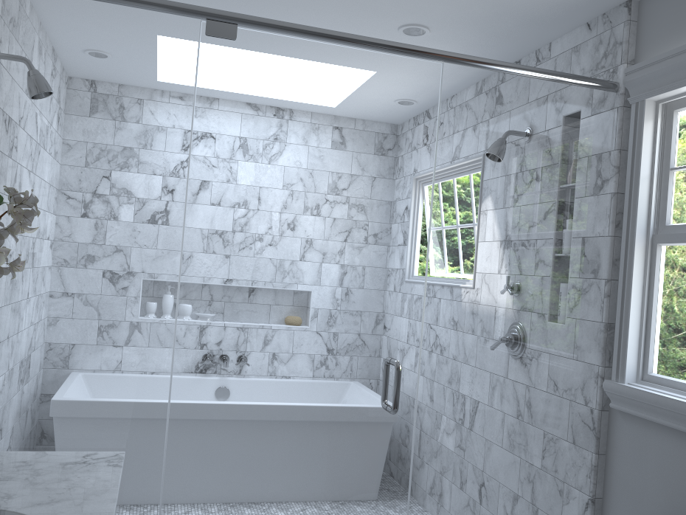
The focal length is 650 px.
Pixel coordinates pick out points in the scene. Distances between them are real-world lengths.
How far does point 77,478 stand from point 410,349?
4.56m

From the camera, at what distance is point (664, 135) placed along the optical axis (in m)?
2.36

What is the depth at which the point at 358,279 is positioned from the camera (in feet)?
21.7

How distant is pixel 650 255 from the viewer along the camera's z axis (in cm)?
234

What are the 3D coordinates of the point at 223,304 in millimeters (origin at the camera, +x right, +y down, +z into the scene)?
(-1142, 447, 6228)

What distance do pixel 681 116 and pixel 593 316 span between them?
10.8 metres

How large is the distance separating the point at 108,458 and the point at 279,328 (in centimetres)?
432

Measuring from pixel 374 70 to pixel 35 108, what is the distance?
10.7ft

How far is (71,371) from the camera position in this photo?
574 cm

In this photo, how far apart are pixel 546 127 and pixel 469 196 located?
3.20ft

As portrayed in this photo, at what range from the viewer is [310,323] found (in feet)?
20.5

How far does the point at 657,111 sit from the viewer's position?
235cm

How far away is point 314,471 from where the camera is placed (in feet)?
16.6

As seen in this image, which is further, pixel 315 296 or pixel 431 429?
pixel 315 296

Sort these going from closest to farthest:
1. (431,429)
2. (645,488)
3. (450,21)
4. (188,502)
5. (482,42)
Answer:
(645,488) → (450,21) → (482,42) → (188,502) → (431,429)

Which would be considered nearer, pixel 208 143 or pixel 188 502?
pixel 188 502

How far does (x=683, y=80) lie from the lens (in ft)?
7.10

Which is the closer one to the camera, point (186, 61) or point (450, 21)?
point (450, 21)

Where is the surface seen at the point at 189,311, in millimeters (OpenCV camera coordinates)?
(-1420, 503, 6062)

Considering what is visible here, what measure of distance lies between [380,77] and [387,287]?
217cm

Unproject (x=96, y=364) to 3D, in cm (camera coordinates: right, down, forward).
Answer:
(-217, 95, 577)

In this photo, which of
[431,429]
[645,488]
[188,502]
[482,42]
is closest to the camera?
[645,488]

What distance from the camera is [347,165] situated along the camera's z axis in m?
7.14
